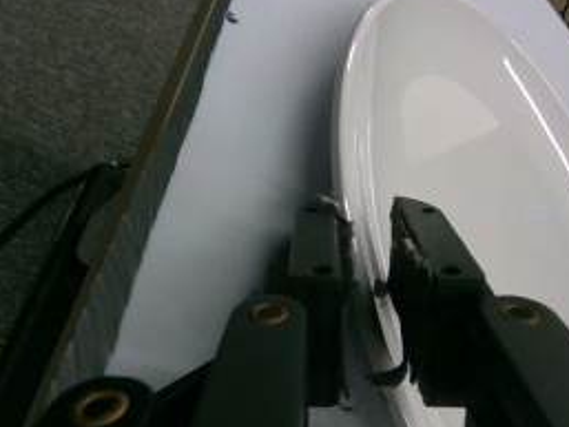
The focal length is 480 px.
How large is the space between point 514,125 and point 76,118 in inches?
20.71

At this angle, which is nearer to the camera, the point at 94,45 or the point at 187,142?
the point at 187,142

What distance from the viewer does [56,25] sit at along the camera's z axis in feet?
2.00

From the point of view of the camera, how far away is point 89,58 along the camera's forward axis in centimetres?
62.6

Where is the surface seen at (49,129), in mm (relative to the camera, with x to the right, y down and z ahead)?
(-262, -95, 562)

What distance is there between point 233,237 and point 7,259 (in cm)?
47.3

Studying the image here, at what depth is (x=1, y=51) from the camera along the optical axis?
0.55 metres

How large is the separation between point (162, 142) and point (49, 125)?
53.4 centimetres

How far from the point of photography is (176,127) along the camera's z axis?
0.318 feet

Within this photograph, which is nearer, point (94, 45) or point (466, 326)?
point (466, 326)

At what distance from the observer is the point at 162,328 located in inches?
3.11

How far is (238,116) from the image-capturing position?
0.11 meters

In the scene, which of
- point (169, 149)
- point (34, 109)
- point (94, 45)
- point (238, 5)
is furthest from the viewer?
point (94, 45)

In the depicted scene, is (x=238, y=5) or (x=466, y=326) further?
(x=238, y=5)

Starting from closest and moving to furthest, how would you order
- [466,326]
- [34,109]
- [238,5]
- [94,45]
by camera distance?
[466,326] < [238,5] < [34,109] < [94,45]

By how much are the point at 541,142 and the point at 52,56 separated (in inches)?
22.51

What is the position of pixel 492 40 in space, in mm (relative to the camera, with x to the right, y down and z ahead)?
(84, -70, 185)

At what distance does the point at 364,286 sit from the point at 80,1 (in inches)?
26.90

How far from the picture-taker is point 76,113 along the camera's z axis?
1.936 feet

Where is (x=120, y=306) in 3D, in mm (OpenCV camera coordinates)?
(-25, 14, 77)

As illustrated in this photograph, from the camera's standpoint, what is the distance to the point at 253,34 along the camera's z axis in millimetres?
119

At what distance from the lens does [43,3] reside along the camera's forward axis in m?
0.60
